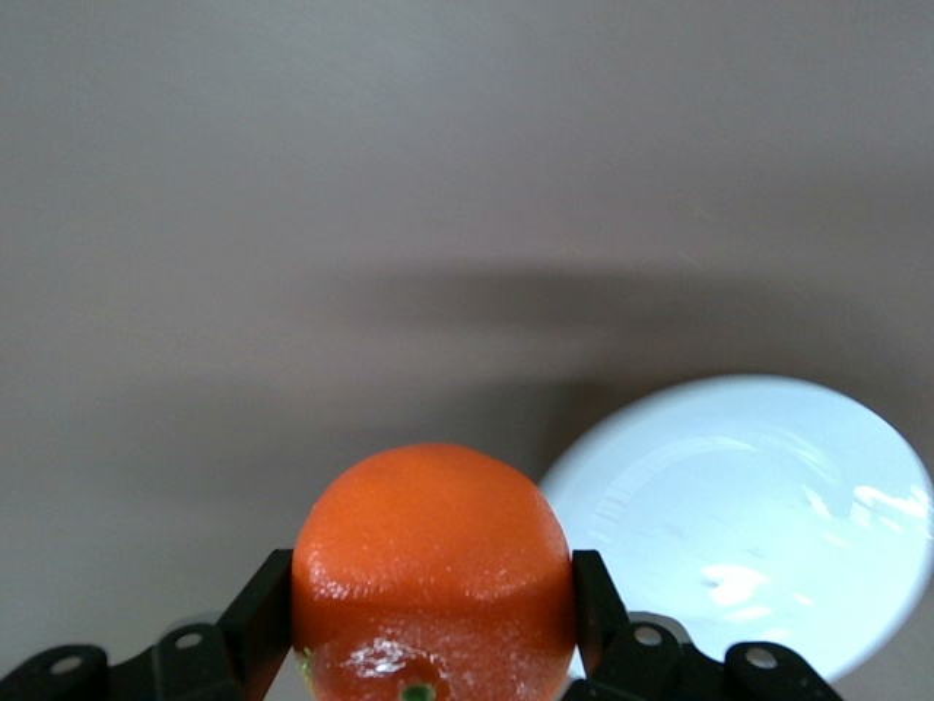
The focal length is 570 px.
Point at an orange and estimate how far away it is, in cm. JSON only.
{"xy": [432, 590], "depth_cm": 12.3}
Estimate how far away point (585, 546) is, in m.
0.334
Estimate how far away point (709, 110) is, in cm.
26.1
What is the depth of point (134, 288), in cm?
28.8
